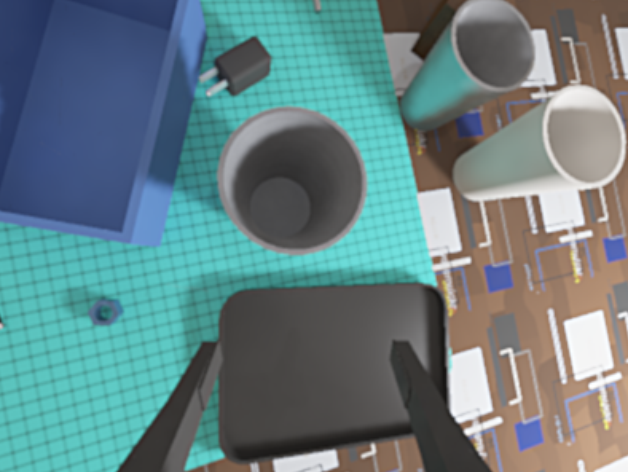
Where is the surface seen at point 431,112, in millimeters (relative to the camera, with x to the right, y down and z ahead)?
(108, -113, 269)

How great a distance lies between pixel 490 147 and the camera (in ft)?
0.852

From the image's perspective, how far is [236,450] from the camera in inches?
9.84

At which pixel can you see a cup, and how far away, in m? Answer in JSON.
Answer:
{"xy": [292, 180], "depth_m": 0.274}

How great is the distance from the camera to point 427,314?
0.294 metres

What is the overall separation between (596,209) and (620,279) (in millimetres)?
90

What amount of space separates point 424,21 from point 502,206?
21.9cm

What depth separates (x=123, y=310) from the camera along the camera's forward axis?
0.796ft

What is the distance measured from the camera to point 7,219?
0.179 m

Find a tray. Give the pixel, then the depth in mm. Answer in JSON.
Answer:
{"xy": [322, 365], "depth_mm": 270}

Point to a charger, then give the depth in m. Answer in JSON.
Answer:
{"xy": [239, 67], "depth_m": 0.248}

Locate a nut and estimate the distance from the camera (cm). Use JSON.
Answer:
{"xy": [99, 318], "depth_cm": 23.5}

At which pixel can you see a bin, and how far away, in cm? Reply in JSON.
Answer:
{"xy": [59, 88], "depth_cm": 24.2}

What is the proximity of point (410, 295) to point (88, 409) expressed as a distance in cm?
29.0

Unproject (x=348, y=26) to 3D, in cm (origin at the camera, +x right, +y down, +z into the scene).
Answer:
(3.6, -21.3, 30.0)

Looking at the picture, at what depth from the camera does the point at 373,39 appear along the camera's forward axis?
1.001 ft

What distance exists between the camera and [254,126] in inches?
6.84

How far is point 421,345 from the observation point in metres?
0.291
